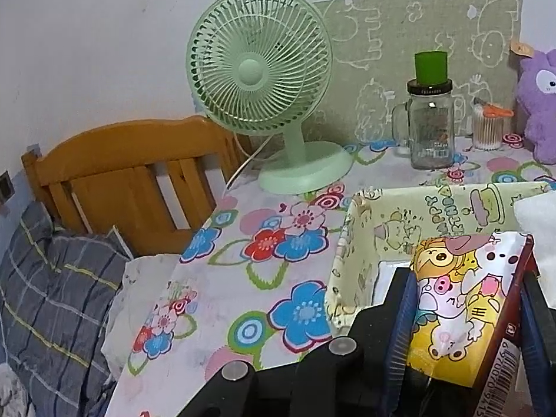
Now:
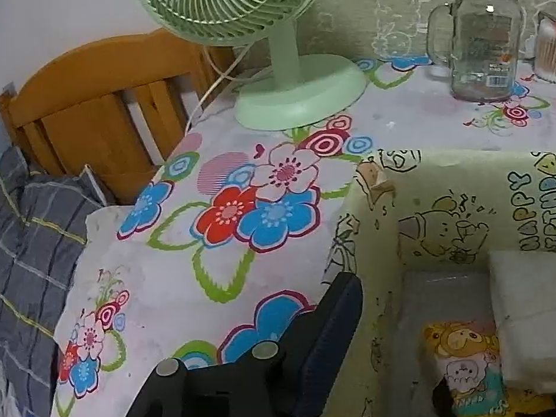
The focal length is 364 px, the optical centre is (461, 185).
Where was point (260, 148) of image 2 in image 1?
[283, 205]
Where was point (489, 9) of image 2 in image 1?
[431, 105]
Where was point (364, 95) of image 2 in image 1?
[352, 169]
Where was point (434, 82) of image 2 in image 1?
[400, 158]
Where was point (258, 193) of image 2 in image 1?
[286, 232]
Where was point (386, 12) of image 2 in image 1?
[363, 108]
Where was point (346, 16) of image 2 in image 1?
[334, 112]
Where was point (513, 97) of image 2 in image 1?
[455, 164]
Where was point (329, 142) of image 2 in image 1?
[330, 200]
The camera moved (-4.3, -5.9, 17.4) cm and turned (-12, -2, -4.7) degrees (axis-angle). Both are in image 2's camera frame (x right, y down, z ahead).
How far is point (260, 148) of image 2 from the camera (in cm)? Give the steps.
In image 1: (283, 205)
Lens distortion: too large to triangulate
Depth by eye ≈ 32.8 cm
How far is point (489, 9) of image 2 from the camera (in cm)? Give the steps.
In image 1: (431, 105)
Lens distortion: too large to triangulate
Depth by eye ≈ 34.1 cm
